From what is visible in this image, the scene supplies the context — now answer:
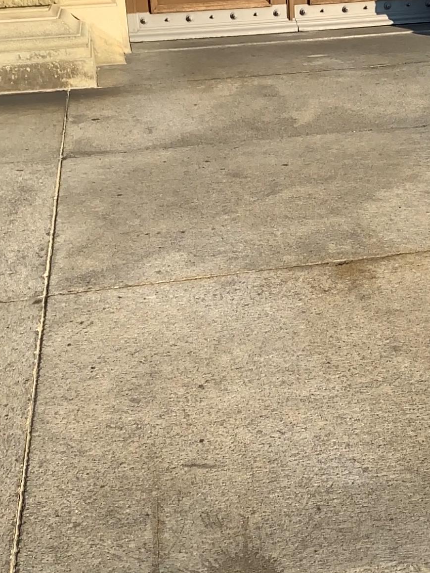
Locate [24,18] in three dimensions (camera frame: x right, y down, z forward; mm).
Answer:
(-1143, -1613, 4725)

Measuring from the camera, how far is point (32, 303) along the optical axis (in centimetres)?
245

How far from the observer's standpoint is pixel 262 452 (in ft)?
5.80

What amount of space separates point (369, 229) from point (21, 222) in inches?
51.5

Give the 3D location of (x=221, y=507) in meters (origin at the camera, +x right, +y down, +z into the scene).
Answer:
(0.01, 0.45, 1.62)

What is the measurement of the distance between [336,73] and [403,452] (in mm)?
3482

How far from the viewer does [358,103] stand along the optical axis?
4.19m

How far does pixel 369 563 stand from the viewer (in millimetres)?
1463

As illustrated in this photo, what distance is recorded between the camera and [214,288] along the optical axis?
8.07ft

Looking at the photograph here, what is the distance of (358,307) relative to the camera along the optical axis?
2.31 m

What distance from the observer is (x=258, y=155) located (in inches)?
140

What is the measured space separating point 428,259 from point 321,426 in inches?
37.7

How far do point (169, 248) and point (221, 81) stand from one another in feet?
7.53

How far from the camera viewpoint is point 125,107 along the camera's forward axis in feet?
14.3

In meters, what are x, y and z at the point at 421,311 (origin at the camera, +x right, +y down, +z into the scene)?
(0.60, 0.07, 2.27)

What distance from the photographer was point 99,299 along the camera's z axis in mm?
2439

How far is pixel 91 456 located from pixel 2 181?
194cm

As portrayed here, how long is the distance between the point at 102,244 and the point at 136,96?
1.98 meters
